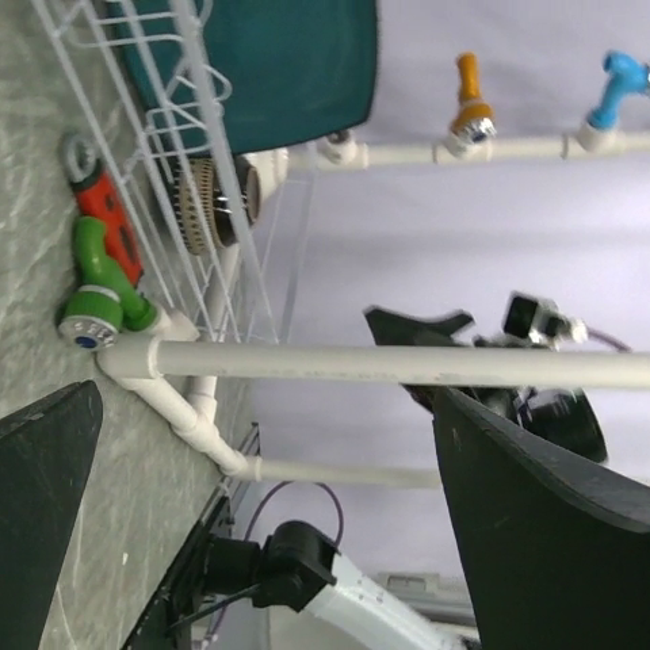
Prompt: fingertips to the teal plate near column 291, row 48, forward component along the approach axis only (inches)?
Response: 13.6

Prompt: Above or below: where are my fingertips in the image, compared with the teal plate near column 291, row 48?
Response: Below.

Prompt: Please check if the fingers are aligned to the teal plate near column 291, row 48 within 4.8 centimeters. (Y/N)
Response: N.

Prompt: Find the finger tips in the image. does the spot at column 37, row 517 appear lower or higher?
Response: Lower.

